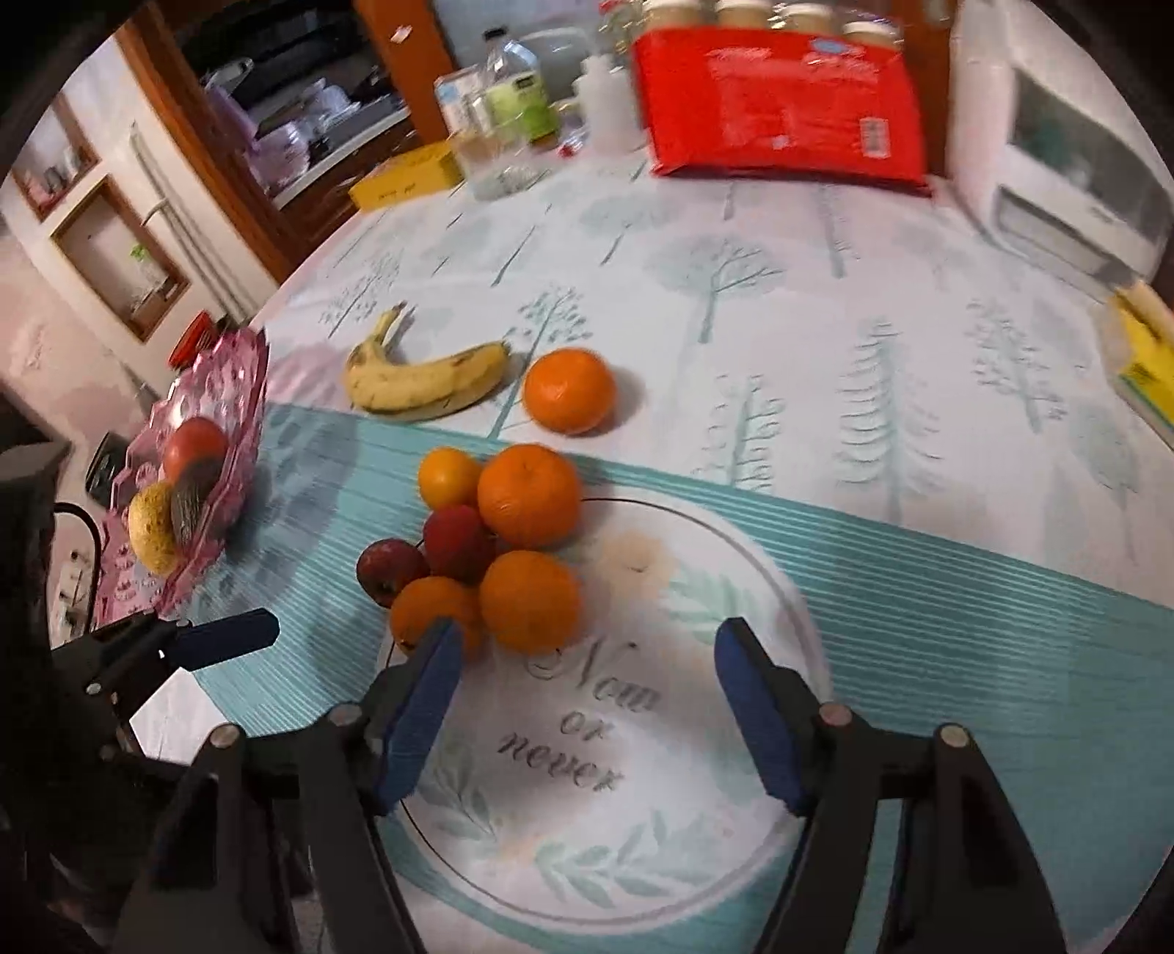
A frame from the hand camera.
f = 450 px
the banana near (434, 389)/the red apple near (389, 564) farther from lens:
banana
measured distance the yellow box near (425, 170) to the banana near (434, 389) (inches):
17
